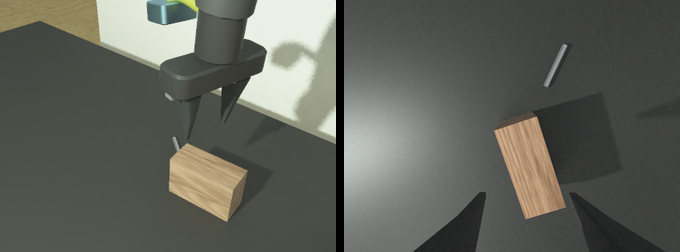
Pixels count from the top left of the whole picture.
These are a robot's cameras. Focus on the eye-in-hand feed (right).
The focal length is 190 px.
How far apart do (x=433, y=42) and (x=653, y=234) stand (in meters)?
0.402

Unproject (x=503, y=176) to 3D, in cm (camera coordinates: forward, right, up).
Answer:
(26.7, -1.2, -7.1)

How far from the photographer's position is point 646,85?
24.5 centimetres

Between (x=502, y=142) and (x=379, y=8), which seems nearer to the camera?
(x=502, y=142)

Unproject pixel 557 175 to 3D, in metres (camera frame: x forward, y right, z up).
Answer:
(0.265, 0.063, -0.068)

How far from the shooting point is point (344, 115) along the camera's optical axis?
259 mm

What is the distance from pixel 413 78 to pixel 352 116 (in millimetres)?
101

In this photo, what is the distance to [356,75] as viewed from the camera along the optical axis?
25.1cm

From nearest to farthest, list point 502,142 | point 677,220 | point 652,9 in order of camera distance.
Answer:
point 502,142, point 652,9, point 677,220

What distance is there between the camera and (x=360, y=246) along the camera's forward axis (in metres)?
0.289

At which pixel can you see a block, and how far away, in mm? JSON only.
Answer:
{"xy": [529, 165], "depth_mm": 195}

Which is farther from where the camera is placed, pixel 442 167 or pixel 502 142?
pixel 442 167

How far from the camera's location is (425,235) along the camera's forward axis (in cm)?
28.3

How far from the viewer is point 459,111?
25.5 cm

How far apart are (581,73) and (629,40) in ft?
0.229

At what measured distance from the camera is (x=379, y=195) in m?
0.275

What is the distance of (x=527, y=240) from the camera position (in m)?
0.281

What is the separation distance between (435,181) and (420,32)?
0.200m
